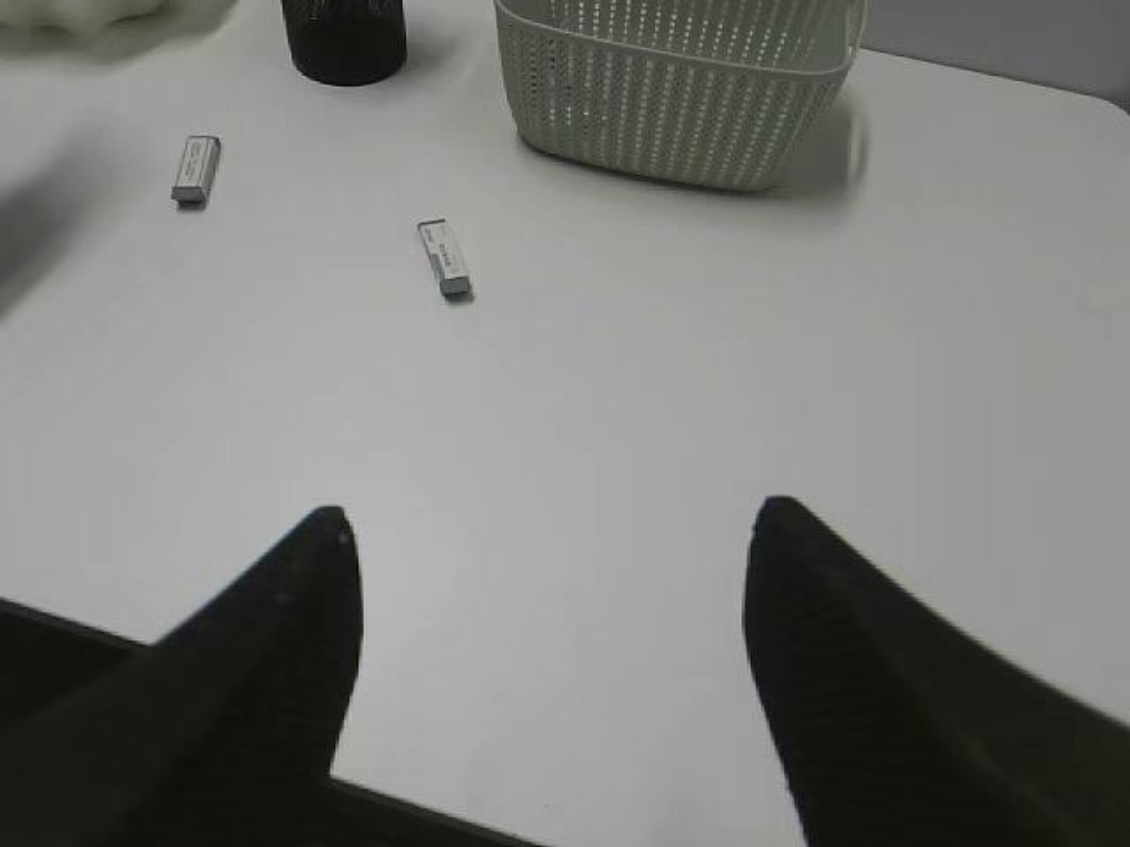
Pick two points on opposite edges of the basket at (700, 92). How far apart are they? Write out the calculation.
Actual span ≈ 18.6 cm
Edge pixels: (507, 95), (834, 95)
Span in the image = 834 − 507 = 327 px
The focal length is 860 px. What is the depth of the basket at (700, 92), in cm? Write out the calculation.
Depth = focal length × actual span / span in the image = 860 × 18.6 / 327 = 48.9 cm
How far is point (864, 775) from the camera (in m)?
0.084
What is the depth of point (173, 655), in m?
0.081
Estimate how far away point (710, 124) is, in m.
0.487
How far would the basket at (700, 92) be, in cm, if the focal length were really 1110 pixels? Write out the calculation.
Depth = focal length × actual span / span in the image = 1110 × 18.6 / 327 = 63.1 cm
